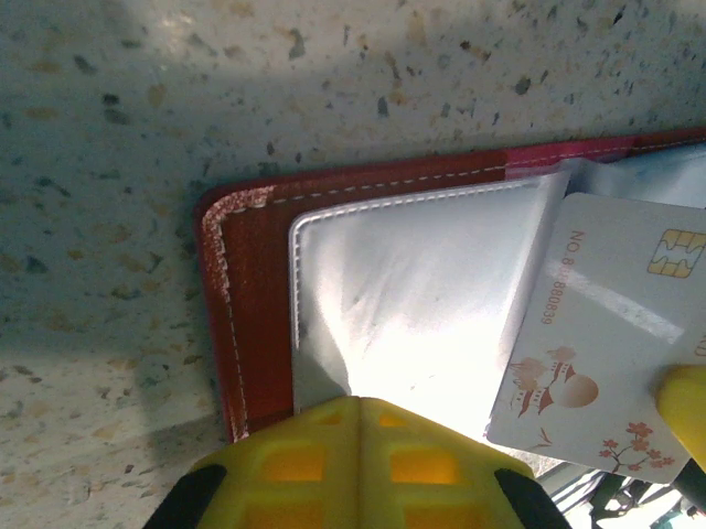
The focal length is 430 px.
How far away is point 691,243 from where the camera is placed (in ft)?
0.310

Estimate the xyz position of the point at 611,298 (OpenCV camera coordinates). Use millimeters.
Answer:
(63, 8, 104)

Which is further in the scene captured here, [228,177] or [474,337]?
[474,337]

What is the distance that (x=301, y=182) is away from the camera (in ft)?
0.214

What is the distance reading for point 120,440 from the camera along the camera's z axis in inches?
2.99

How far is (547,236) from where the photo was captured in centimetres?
10.1

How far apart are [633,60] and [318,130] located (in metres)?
0.075

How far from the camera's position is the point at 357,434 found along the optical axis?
72 millimetres

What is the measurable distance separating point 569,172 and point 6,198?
100 millimetres

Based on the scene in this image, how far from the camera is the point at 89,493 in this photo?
3.11 inches

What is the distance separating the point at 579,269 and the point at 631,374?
0.112ft

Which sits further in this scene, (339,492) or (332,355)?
(332,355)

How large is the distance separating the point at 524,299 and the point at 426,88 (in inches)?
2.46

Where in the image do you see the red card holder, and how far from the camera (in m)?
(259,276), 0.069 m

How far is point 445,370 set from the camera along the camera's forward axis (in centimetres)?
10.6

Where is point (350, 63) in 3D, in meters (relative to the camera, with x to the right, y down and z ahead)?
(0.000, -0.029, 0.062)

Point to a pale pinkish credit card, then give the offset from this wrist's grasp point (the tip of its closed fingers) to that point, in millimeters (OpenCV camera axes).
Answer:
[601,342], offset (63, -14, 16)

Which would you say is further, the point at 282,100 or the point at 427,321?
the point at 427,321

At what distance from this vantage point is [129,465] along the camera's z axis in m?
0.080
